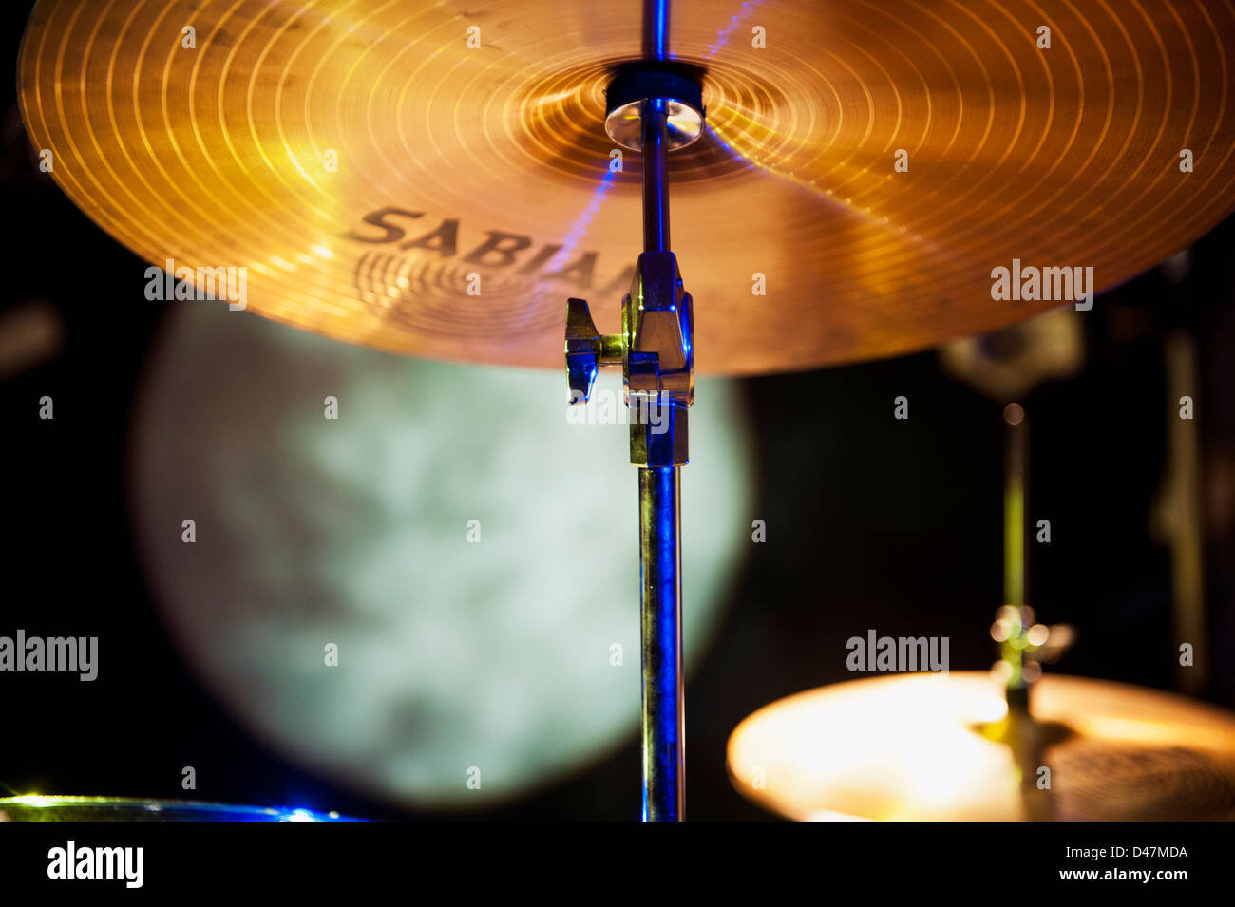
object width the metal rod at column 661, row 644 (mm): 19
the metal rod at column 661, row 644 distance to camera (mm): 485
